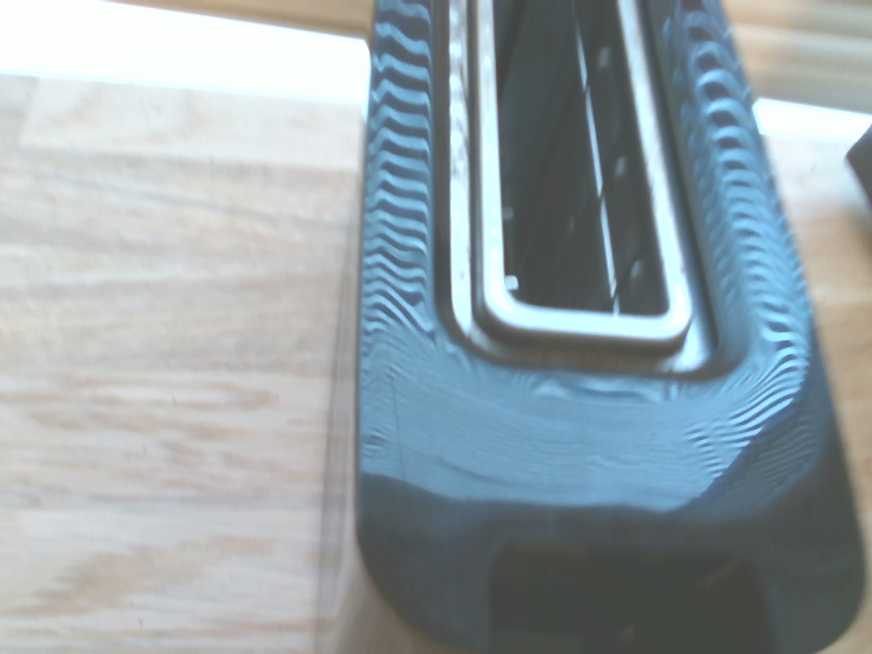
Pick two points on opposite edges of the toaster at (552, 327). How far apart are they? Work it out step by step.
Actual size ≈ 7.9 cm
Opposite edges: (360, 327), (814, 327)
Size in pixels = 814 - 360 = 454 px
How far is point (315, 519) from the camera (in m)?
0.259
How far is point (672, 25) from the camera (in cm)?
18.5
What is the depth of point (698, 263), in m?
0.152
